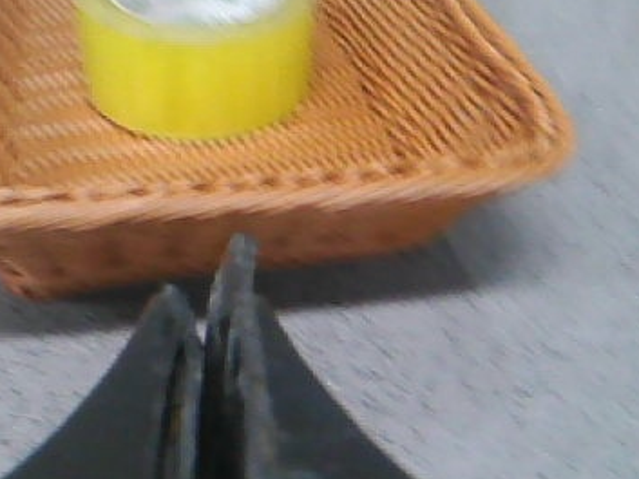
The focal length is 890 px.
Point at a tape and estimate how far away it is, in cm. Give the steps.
Location: (234, 65)
Edge pixels: (80, 37), (310, 37)
Size in pixels = 310 - 80 = 230 px
True size ≈ 10.2 cm
Depth = focal length × true size / size in pixels = 890 × 10.2 / 230 = 39.5 cm
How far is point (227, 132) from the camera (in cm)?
39.6
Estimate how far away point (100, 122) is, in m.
0.415
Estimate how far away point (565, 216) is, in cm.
37.6
